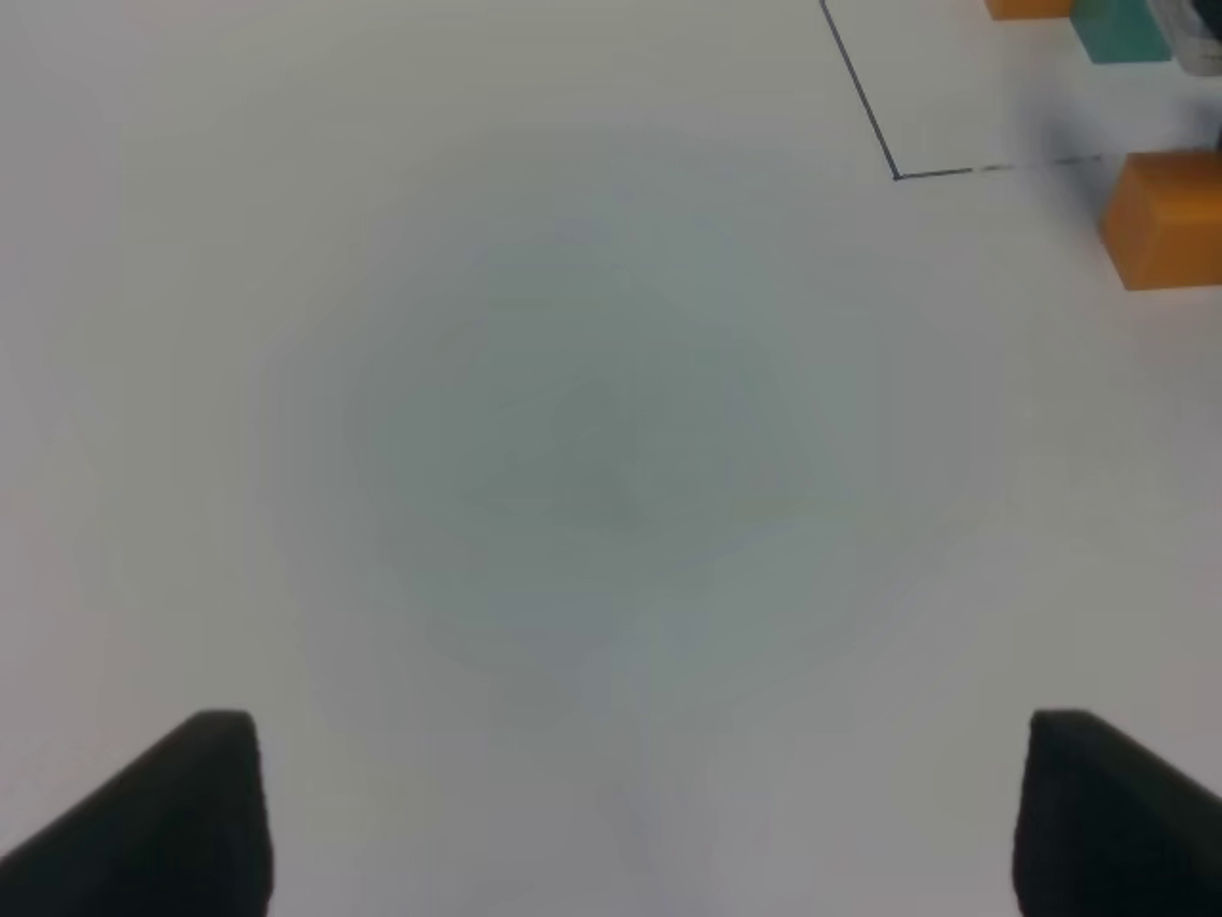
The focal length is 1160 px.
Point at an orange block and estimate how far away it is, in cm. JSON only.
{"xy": [1165, 211], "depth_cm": 46.4}
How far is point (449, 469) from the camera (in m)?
0.431
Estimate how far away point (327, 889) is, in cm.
34.0
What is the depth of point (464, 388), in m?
0.454
